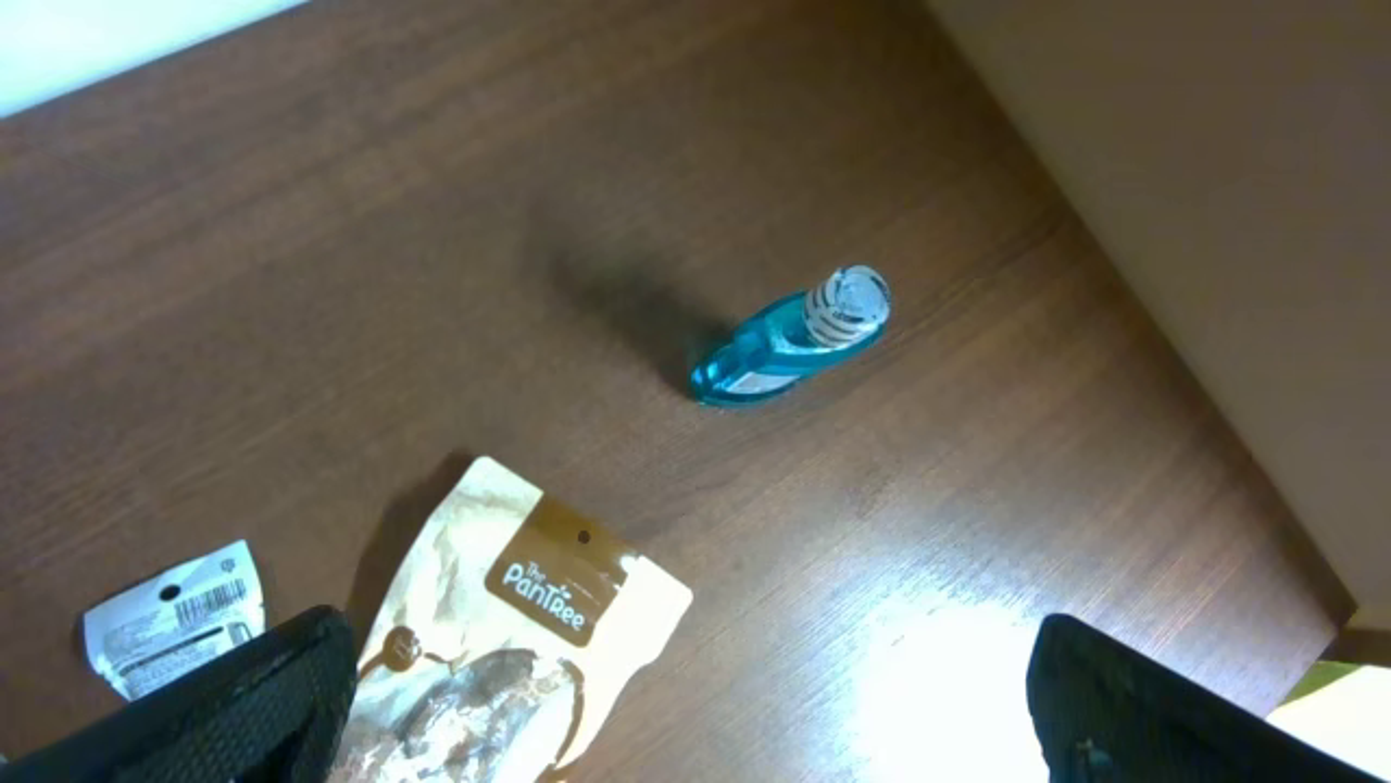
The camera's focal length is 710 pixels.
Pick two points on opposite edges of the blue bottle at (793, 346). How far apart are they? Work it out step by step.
True size ≈ 4.2 cm
Endpoints: (772, 306), (808, 375)
Size in the image = √((808 − 772)² + (375 − 306)²) = 78 px
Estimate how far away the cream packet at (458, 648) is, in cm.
39.5
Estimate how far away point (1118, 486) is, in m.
0.535
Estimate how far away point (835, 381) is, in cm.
49.8
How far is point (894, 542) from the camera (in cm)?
48.3
